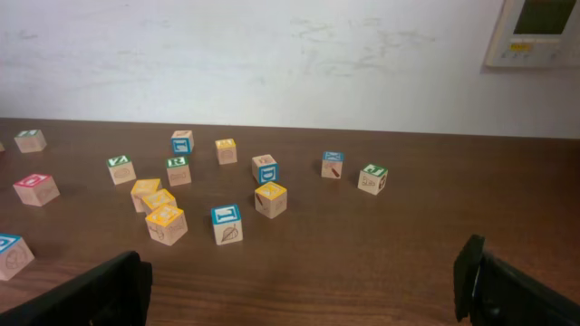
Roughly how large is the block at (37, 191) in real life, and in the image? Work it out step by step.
Actual span ≈ 4.2 cm
Edges: (29, 176), (44, 204)
Span in the image = sqrt((44 - 29)^2 + (204 - 176)^2) = 32 px
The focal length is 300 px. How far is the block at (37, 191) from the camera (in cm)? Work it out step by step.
Depth = focal length * actual span / span in the image = 300 * 4.2 / 32 = 39.4 cm
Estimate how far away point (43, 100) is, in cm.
63.4
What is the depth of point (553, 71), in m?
0.53
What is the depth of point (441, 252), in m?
0.33
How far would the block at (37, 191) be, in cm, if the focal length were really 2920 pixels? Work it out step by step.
Depth = focal length * actual span / span in the image = 2920 * 4.2 / 32 = 383.2 cm
